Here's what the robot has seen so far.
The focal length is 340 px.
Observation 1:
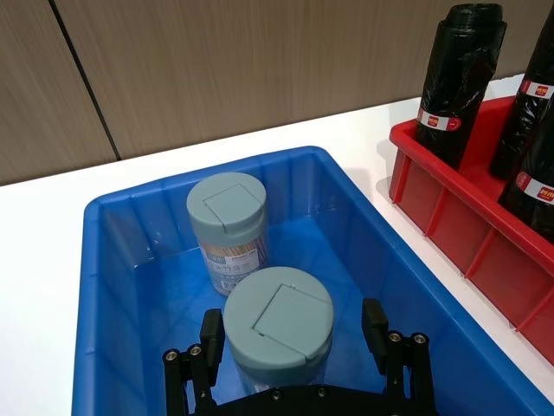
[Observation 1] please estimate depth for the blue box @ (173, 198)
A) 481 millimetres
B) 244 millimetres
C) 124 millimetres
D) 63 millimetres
B)
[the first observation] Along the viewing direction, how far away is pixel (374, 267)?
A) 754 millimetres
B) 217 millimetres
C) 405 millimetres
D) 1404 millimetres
B)
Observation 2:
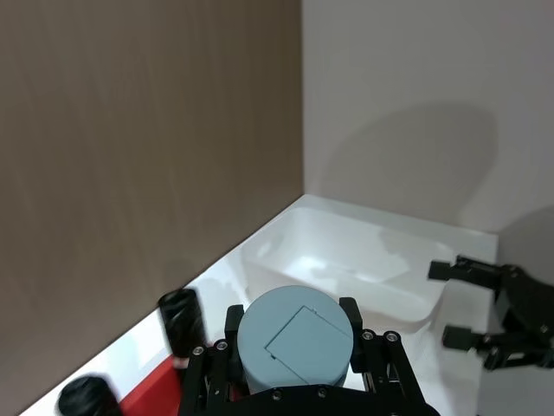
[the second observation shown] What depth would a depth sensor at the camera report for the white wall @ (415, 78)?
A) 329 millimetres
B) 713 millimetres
B)
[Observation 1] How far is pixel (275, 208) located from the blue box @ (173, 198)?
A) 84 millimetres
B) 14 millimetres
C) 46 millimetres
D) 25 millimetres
A)
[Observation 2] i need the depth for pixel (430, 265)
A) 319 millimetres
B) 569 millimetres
A)
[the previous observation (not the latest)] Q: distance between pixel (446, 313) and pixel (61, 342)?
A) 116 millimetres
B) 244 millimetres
B)
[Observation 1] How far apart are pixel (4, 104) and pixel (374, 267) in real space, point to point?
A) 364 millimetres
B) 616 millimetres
A)
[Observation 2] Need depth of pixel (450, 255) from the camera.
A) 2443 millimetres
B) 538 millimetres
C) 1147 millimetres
B)
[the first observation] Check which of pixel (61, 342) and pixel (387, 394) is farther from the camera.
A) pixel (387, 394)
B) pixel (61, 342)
B)
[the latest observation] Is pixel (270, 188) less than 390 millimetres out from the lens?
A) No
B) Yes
A)
